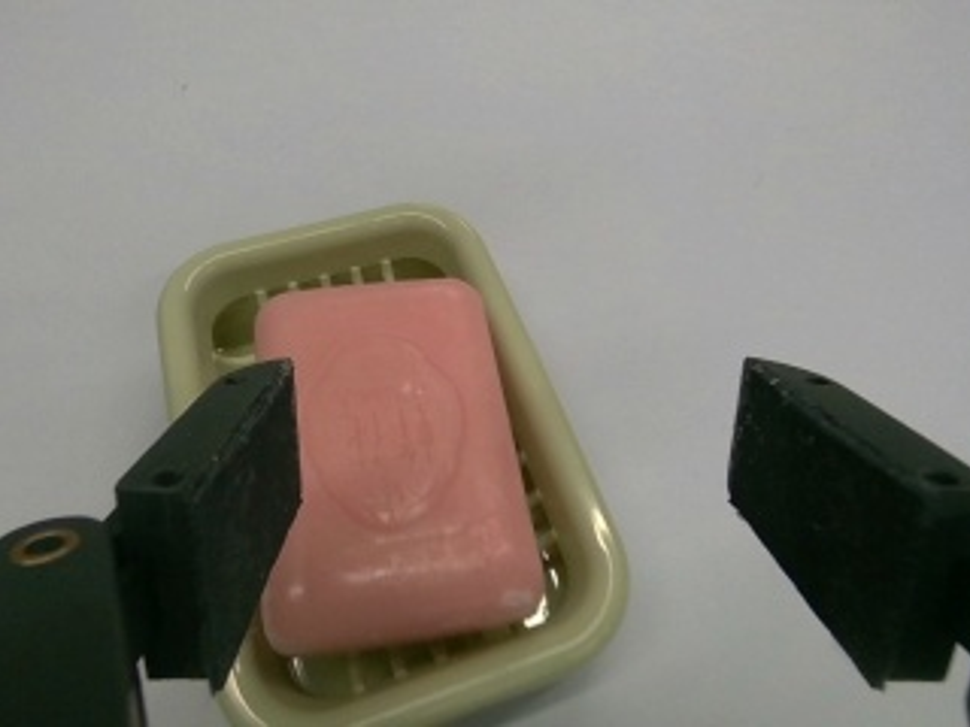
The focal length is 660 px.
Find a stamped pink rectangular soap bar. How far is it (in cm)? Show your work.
Location: (401, 461)
Edge pixels: (360, 279), (408, 640)
Apparent size = √((408 - 360)² + (640 - 279)²) = 364 px
True size ≈ 7.9 cm
Depth = focal length · true size / apparent size = 660 · 7.9 / 364 = 14.3 cm
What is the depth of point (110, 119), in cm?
23.7
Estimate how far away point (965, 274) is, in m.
0.216
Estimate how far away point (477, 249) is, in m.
0.173
